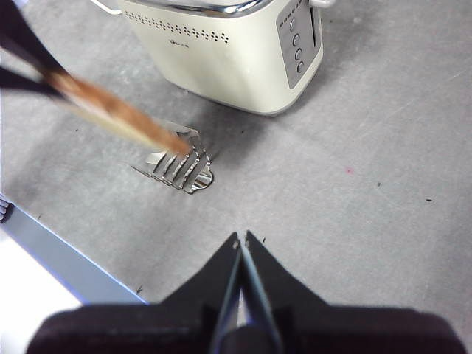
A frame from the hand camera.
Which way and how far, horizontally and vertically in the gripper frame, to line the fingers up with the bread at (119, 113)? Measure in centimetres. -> To line the gripper up with the bread at (119, 113) in its own frame, it should move 9.6 centimetres to the left and 2.3 centimetres up.
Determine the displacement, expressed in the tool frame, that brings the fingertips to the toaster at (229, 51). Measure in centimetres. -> You'd move 1.4 centimetres to the left, 6.7 centimetres up and 28.8 centimetres forward.
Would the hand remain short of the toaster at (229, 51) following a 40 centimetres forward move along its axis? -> no
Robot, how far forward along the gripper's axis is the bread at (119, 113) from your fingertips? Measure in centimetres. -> 15.6 centimetres or so.
